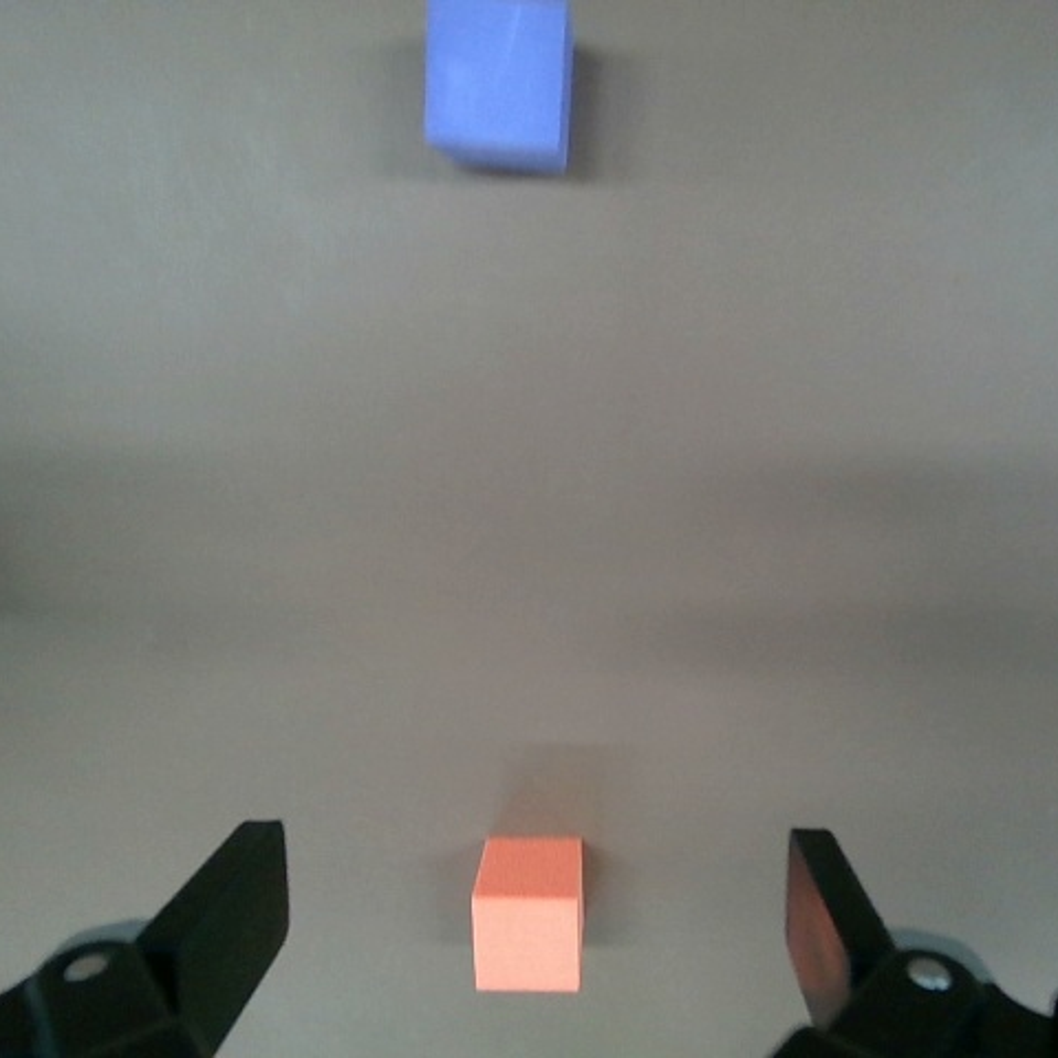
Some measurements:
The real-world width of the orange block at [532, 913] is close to 6.2 cm.
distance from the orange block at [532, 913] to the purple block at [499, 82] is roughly 42.6 cm
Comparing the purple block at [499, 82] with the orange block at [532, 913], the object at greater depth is the orange block.
